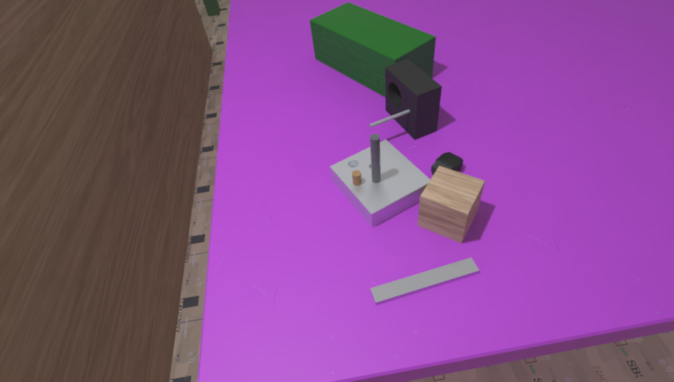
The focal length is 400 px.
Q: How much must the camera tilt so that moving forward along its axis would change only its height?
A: 43°
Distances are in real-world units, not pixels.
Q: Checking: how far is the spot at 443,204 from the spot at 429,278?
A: 6.7 cm
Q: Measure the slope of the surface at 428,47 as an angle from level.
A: 90°
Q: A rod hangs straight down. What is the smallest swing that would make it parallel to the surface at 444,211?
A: 0°
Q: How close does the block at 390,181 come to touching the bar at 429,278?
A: 6.6 cm
